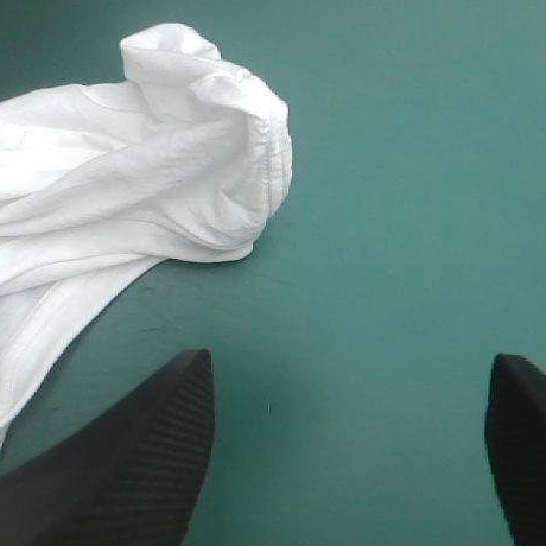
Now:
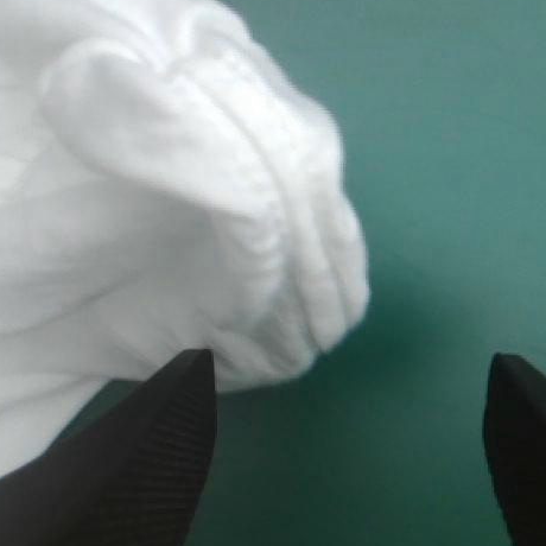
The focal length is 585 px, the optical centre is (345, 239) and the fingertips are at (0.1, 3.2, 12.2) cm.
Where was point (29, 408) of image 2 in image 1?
[108, 274]
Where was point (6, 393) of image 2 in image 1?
[100, 262]
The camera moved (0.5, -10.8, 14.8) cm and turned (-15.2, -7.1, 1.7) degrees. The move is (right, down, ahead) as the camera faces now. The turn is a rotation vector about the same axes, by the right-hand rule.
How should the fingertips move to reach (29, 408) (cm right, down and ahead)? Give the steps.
Same point in image 1: (108, 274)
Lens distortion: small
Corrected for the turn = (108, 274) rotated by (15.2, 7.1, -1.7) degrees = (185, 125)
Shift in y = 125 - 408 = -283 px
Pixels from centre = 125 - 239 = -114 px
Depth = (focal length * move down - pixels from centre * move ahead) / shift = (585 * (-10.8) - (-114) * 14.8) / (-283) = (-6318 - (-1687.2)) / (-283) = -4630.8 / (-283) = 16.4 cm
Right of the camera: about -8.7 cm
Down from the camera: about 4.7 cm
Offset = (right, down, depth) - fingertips = (-8.7, 4.7, 16.4) - (0.1, 3.2, 12.2) = (-8.8, 1.5, 4.2) cm
Would the fingertips close on that exact spot? no
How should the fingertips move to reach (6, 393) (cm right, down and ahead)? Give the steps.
Same point in image 1: (100, 262)
Lens distortion: small
Corrected for the turn = (100, 262) rotated by (15.2, 7.1, -1.7) degrees = (176, 113)
Shift in y = 113 - 393 = -280 px
Pixels from centre = 113 - 239 = -126 px
Depth = (focal length * move down - pixels from centre * move ahead) / shift = (585 * (-10.8) - (-126) * 14.8) / (-280) = (-6318 - (-1864.8)) / (-280) = -4453.2 / (-280) = 15.9 cm
Right of the camera = (x - centre x) * depth / focal length = (6 - 345) * 15.9 / 585 = -9.2 cm
Down from the camera = (y - centre y) * depth / focal length = (393 - 239) * 15.9 / 585 = 4.2 cm
Offset = (right, down, depth) - fingertips = (-9.2, 4.2, 15.9) - (0.1, 3.2, 12.2) = (-9.3, 1.0, 3.7) cm
Would the fingertips close on that exact spot? no
